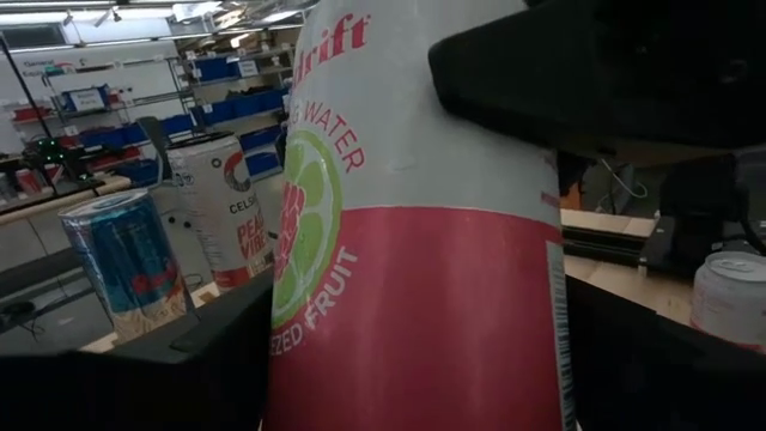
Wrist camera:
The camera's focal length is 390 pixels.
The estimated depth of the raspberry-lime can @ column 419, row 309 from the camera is 0.065 m.
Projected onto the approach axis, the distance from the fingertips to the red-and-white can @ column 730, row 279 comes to 0.222 m.
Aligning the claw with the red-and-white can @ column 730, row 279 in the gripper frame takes 0.312 m right and 0.120 m down.
